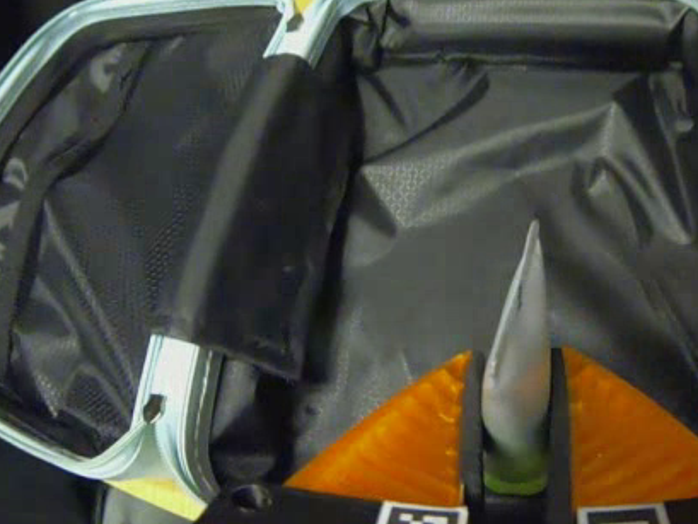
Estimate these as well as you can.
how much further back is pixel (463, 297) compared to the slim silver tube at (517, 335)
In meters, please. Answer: 0.131 m
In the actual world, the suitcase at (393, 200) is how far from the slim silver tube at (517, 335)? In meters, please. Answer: 0.168 m
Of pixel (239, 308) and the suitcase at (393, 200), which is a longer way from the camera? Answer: the suitcase at (393, 200)
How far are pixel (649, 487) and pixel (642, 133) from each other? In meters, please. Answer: 0.233 m
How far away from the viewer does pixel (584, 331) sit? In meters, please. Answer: 0.223 m
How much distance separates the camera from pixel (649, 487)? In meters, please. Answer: 0.080 m
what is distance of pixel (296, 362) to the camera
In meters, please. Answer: 0.223 m
